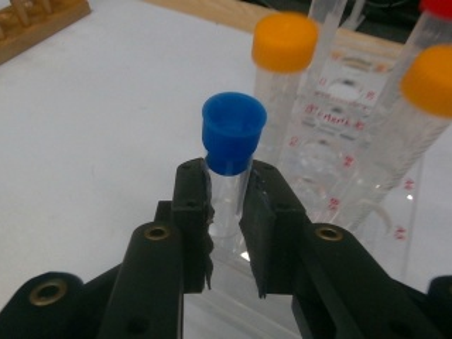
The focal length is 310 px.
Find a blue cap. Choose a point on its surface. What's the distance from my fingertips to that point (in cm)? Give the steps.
Where the fingertips would meet: pixel (218, 187), depth ≈ 11.2 cm
Blue cap: pixel (233, 109), depth ≈ 6.8 cm
Forward = object depth − fingertip depth = 6.8 − 11.2 = -4.4 cm
Right of the fingertips ≈ 0.0 cm
Down from the fingertips ≈ -2.0 cm
Straight-line distance = √(forward² + right² + down²) = √((-4.4)² + 0.0² + (-2.0)²) = 4.8 cm
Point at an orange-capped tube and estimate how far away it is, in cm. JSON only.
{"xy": [286, 33], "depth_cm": 9.8}
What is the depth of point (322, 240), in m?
0.069
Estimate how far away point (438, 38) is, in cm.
11.6
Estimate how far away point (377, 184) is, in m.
0.113
